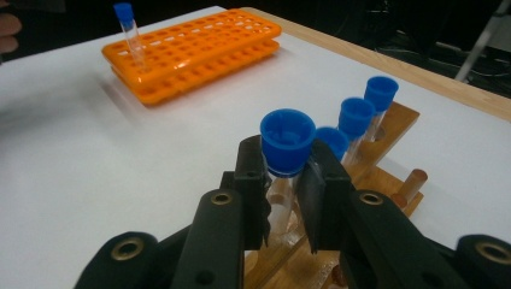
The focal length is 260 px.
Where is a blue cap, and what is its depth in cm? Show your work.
Position in the image: (288, 127)
Edges: (288, 108), (288, 176)
Size in pixels = 176 − 108 = 68 px
Actual size ≈ 2.1 cm
Depth = focal length × actual size / size in pixels = 260 × 2.1 / 68 = 8.0 cm
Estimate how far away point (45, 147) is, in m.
0.291
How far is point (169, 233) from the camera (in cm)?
21.7
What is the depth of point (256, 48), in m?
0.408
